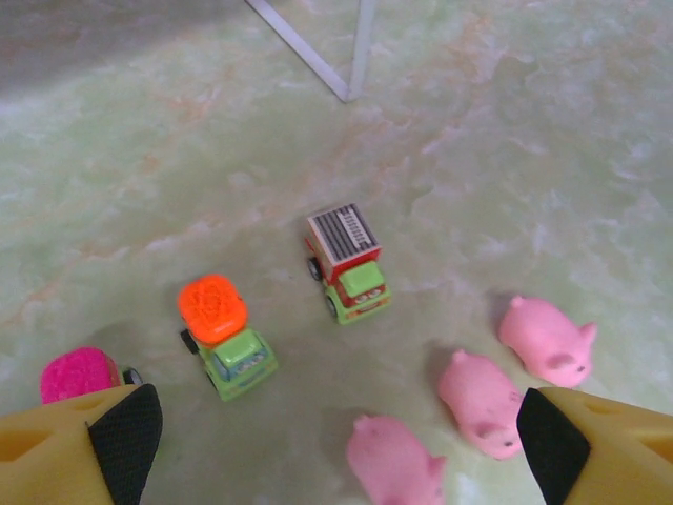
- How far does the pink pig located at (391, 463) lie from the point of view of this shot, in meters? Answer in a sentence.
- Seen from the camera, the pink pig located at (391, 463) lies at a depth of 0.164 meters.
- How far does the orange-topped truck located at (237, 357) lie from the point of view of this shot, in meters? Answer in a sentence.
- Seen from the camera, the orange-topped truck located at (237, 357) lies at a depth of 0.174 meters.
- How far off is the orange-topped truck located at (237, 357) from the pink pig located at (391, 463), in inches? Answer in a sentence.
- Measured point to point, the pink pig located at (391, 463) and the orange-topped truck located at (237, 357) are 3.0 inches apart.
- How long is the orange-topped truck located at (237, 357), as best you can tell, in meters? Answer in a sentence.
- The estimated length of the orange-topped truck located at (237, 357) is 0.055 meters.
